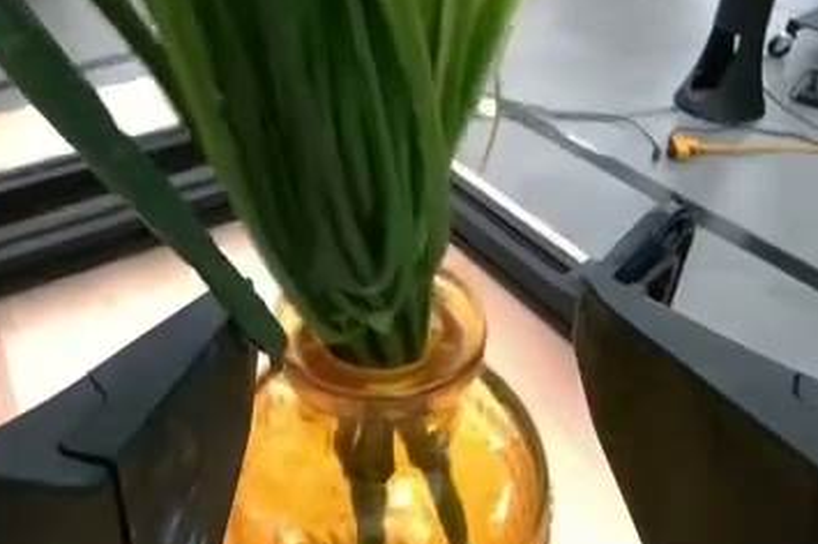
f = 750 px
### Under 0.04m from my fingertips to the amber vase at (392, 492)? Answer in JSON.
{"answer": true}

